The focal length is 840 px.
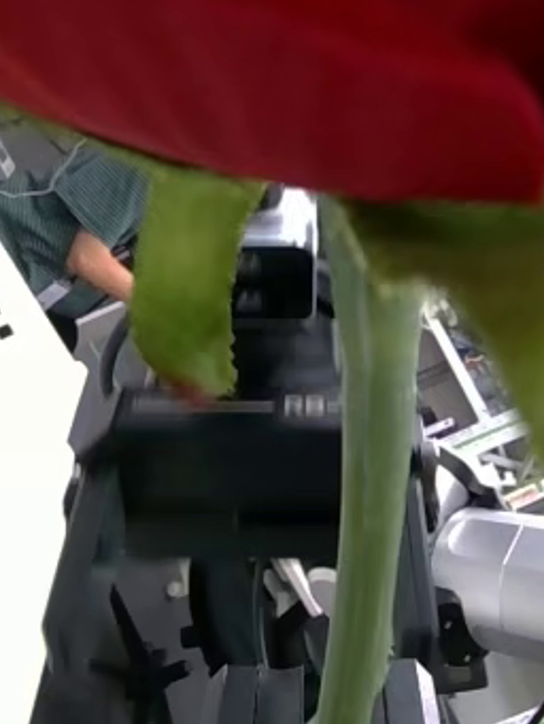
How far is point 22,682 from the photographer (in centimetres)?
78.6

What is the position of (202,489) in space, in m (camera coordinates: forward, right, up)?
(0.295, -0.023, -0.043)

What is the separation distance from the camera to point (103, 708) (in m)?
2.475

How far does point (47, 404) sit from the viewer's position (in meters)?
0.910

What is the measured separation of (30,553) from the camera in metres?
0.884

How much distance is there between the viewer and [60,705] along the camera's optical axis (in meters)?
2.281

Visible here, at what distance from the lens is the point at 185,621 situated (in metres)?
3.269

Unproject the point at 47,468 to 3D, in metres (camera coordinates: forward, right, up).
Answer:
(0.986, -0.255, -0.119)

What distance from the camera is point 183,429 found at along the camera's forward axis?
0.954 feet

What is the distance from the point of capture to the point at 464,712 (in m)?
3.062

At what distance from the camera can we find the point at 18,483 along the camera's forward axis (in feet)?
2.994

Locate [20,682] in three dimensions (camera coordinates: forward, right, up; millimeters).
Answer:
(782, -223, -284)
